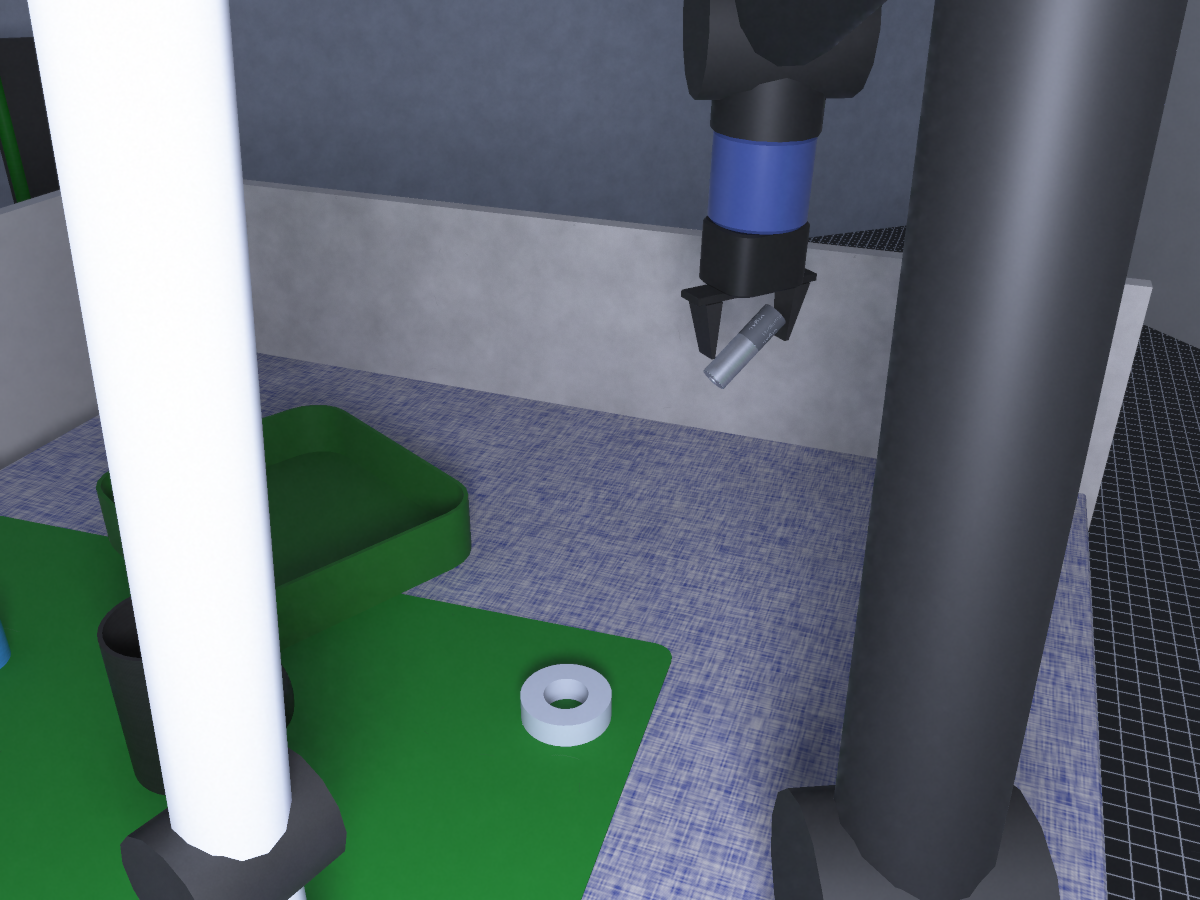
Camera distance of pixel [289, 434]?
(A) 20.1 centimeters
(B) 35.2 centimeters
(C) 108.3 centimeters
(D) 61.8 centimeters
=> C
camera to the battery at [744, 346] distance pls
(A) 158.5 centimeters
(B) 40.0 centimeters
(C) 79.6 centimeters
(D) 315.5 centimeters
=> C
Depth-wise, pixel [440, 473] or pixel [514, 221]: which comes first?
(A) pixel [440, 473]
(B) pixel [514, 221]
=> A
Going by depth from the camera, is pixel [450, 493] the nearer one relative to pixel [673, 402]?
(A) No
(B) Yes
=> B
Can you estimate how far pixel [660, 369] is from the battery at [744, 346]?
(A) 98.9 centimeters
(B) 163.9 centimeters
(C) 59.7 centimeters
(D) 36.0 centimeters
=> D
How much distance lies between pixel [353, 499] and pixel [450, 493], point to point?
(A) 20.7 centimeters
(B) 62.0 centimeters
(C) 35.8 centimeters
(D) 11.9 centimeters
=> D
